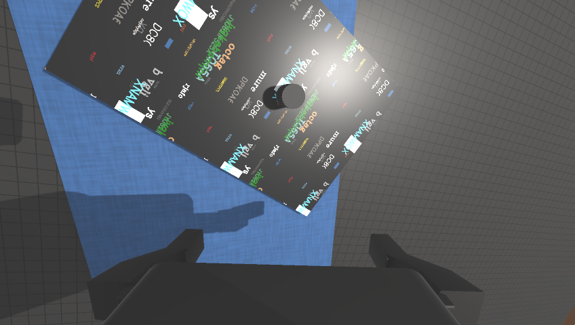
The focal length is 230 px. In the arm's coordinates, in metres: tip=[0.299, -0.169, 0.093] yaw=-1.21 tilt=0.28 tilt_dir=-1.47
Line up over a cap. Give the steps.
Cap: pixel (290, 95)
Where the gripper would land: (264, 188)
Offset right in the picture ≈ 0.016 m
Offset up in the picture ≈ 0.079 m
Picture right, in the arm's axes = (cos(yaw), sin(yaw)) = (cos(-1.21), sin(-1.21)) = (0.353, -0.936)
Picture up, in the arm's axes = (-sin(yaw), cos(yaw)) = (0.936, 0.353)
Move = offset right × picture right + offset up × picture up = 0.016 × (0.353, -0.936) + 0.079 × (0.936, 0.353) = (0.080, 0.013) m
New position = tip + move = (0.299, -0.169) + (0.080, 0.013) = (0.379, -0.156) m
Distance to move = √(0.080² + 0.013²) = 0.081 m
Lined up already (within 0.02 m)? 0.081 ≥ 0.02, so no
